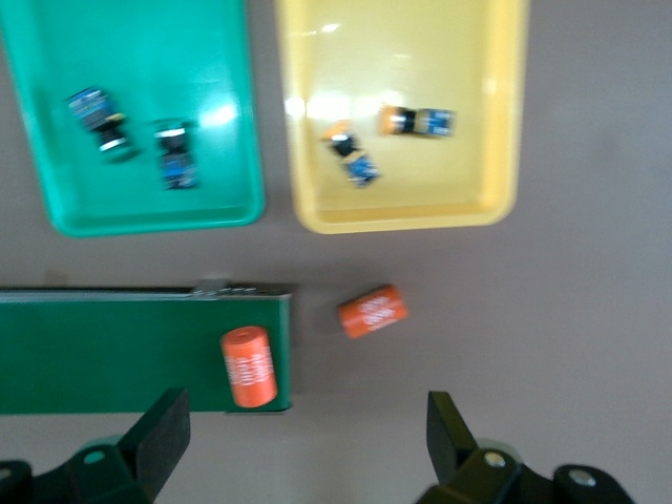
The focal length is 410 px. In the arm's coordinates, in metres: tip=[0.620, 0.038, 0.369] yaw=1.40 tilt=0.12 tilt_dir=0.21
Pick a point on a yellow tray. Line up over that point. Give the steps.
Yellow tray: pixel (355, 55)
Spot straight below the gripper: (314, 235)
Error right in the picture ≈ 0.052 m
Error up in the picture ≈ 0.214 m
Picture right, in the arm's axes = (cos(yaw), sin(yaw)) = (cos(1.40), sin(1.40)) = (0.170, 0.985)
Picture up, in the arm's axes = (-sin(yaw), cos(yaw)) = (-0.985, 0.170)
Move = error right × picture right + error up × picture up = 0.052 × (0.170, 0.985) + 0.214 × (-0.985, 0.170) = (-0.202, 0.088) m
Goal = tip + move = (0.620, 0.038) + (-0.202, 0.088) = (0.418, 0.126) m
Distance to move = √((-0.202)² + 0.088²) = 0.220 m
Lined up already (within 0.02 m)? 0.220 ≥ 0.02, so no
